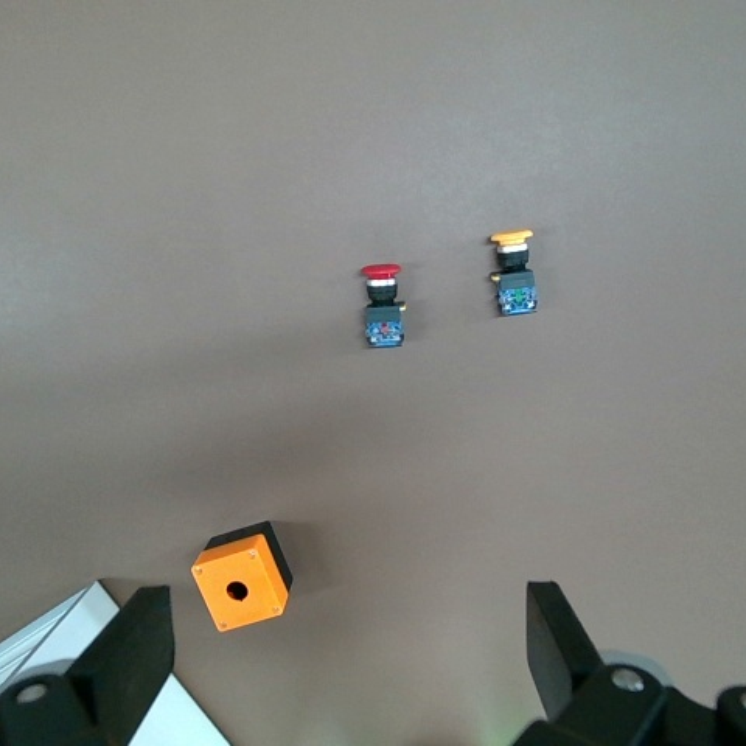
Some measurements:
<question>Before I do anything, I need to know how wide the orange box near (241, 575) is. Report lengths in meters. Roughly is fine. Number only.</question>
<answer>0.09</answer>
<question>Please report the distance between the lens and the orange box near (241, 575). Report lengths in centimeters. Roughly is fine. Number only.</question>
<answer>60</answer>
